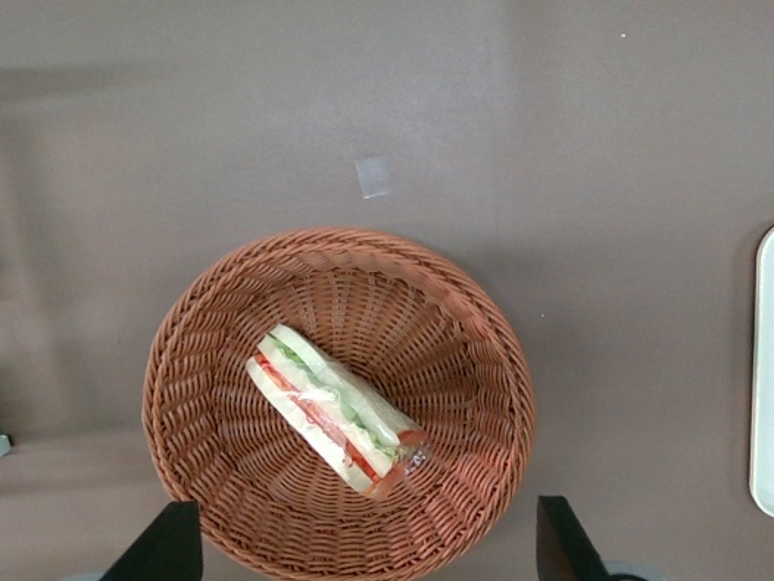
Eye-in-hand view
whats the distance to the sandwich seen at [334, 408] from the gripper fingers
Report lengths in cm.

22.8 cm.

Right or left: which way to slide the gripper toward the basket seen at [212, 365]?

Left.

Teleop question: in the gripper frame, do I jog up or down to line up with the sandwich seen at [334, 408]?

Down.

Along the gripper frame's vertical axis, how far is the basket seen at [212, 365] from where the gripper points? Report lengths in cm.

Down: 5.2 cm.

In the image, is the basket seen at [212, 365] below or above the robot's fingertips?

Above.

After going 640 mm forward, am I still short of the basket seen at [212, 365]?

No.

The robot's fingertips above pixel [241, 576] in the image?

Yes.

